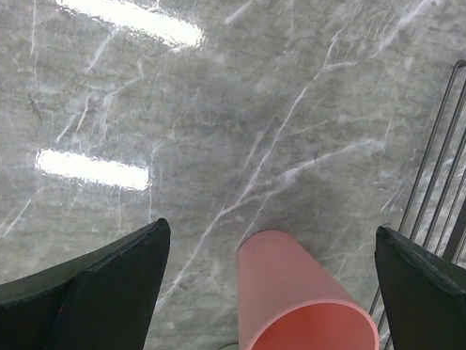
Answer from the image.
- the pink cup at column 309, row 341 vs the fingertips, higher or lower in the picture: Lower.
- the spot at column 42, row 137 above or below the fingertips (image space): Above.
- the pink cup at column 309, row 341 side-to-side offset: Right: 0.023 m.
